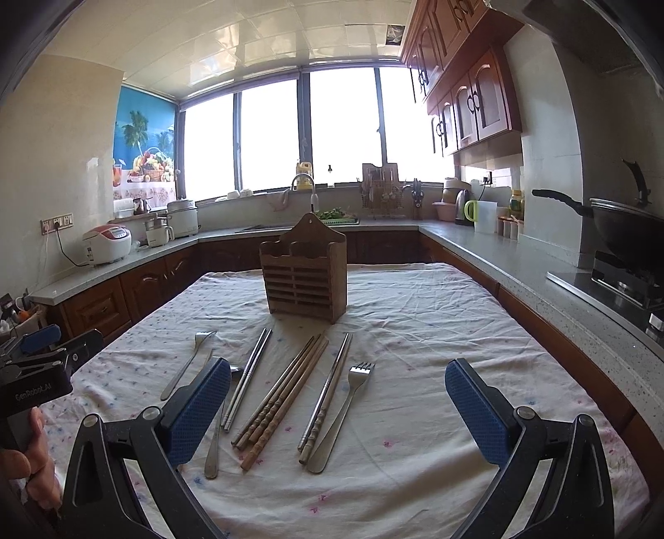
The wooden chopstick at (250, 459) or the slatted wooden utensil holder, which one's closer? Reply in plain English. In the depth comparison of the slatted wooden utensil holder and the wooden chopstick at (250, 459), the closer one is the wooden chopstick.
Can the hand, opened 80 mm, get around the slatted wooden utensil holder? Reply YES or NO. NO
